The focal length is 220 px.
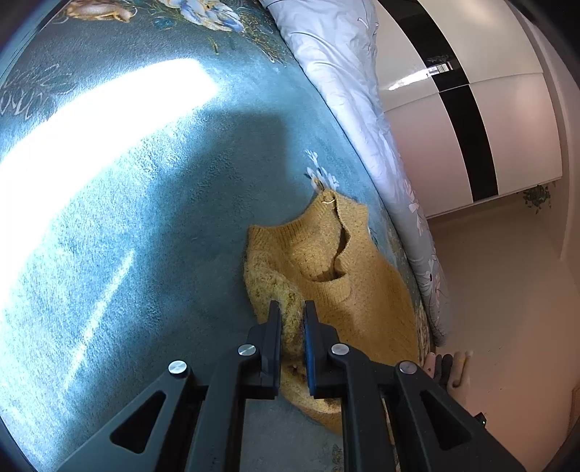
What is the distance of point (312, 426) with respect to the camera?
0.563ft

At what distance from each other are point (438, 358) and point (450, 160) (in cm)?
153.8

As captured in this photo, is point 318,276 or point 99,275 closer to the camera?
point 99,275

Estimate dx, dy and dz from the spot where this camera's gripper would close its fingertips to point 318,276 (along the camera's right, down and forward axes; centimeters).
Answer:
(2.9, -0.8, 9.1)

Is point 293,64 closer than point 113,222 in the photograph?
No

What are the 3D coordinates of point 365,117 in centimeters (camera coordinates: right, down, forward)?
(20.8, -36.0, 50.5)

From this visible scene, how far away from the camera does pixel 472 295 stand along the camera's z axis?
1966 millimetres

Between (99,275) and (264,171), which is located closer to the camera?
(99,275)

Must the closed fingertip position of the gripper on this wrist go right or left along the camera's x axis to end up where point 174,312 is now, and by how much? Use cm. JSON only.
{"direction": "left", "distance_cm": 6.7}

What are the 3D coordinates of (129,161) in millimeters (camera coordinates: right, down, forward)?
(-101, -56, 106)

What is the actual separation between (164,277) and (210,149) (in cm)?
11.1

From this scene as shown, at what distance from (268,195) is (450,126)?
182.0 cm

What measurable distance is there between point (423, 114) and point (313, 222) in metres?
1.701

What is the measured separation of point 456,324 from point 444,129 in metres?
2.007

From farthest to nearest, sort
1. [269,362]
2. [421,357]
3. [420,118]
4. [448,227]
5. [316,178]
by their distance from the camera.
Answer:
[448,227], [420,118], [421,357], [316,178], [269,362]

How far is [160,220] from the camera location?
12.0cm

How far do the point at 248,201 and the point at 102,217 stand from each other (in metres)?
0.121

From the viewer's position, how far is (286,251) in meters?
0.198

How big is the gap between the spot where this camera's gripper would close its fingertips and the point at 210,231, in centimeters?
7.5

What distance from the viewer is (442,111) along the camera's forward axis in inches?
44.30

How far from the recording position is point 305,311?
0.110 meters

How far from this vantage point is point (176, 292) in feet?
0.390

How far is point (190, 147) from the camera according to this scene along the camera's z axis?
0.147m

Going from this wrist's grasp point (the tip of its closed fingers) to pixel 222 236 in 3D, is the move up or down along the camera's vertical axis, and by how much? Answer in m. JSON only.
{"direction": "up", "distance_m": 0.044}

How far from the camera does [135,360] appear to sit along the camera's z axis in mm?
86

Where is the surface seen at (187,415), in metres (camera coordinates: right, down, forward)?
(-0.033, 0.054, 0.052)

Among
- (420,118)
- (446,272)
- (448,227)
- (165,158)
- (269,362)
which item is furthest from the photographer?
(448,227)
